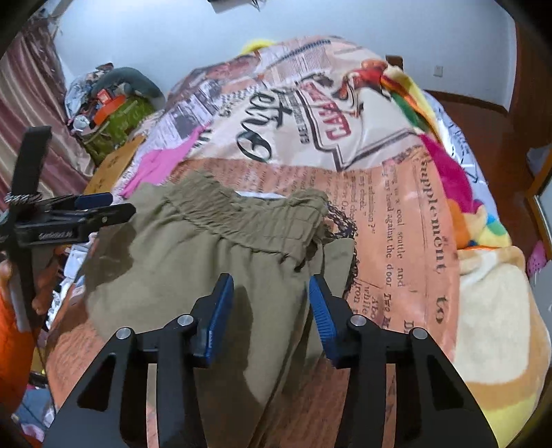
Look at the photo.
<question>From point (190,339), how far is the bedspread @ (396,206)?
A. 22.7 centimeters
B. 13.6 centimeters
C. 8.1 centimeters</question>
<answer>A</answer>
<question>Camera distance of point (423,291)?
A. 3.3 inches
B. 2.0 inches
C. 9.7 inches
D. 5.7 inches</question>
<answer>D</answer>
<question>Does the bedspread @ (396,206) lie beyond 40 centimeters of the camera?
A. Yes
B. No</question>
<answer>B</answer>
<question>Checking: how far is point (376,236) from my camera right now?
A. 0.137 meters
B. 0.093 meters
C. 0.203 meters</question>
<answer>C</answer>
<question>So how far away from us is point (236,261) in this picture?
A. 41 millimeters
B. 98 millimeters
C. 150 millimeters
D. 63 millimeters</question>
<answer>C</answer>
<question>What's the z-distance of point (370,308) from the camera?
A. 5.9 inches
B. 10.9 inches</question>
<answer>A</answer>
